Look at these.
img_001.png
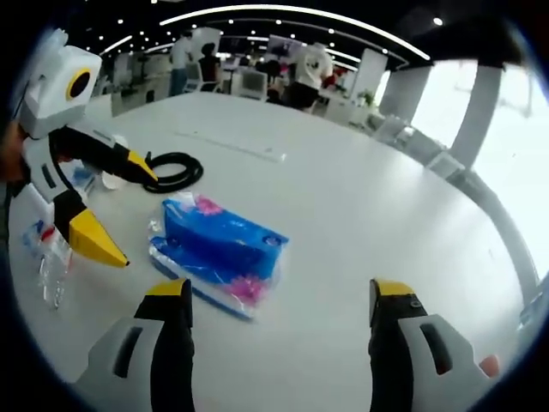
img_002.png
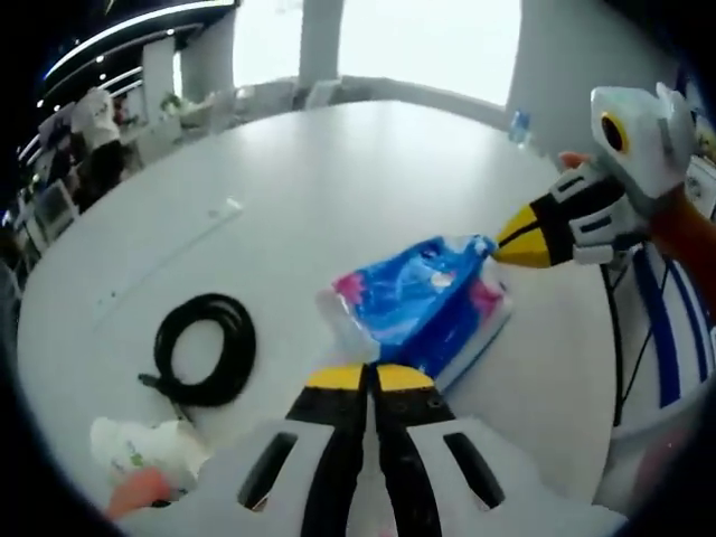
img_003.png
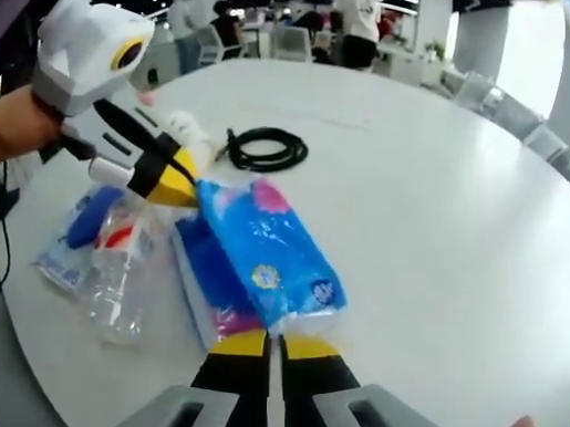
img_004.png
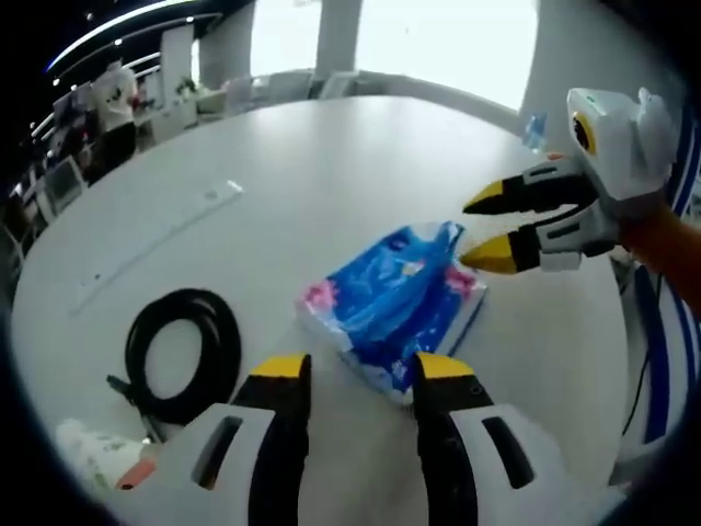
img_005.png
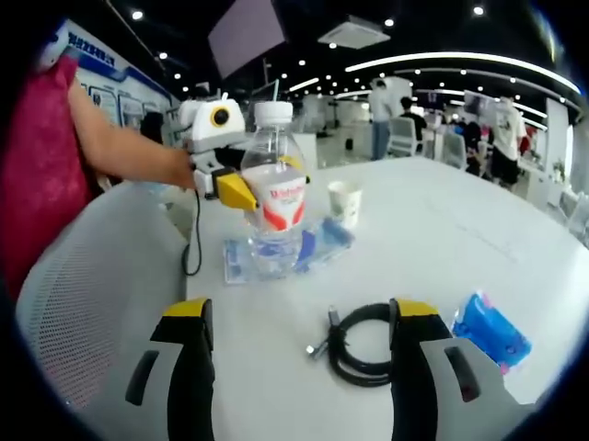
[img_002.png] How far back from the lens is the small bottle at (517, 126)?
0.952 meters
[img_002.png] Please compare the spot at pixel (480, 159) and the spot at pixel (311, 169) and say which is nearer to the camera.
the spot at pixel (311, 169)
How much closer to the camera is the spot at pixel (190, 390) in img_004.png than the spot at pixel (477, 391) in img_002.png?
0.060 meters
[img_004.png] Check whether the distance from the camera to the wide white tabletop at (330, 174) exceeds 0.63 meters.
no
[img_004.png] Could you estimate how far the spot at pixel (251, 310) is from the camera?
0.159 meters
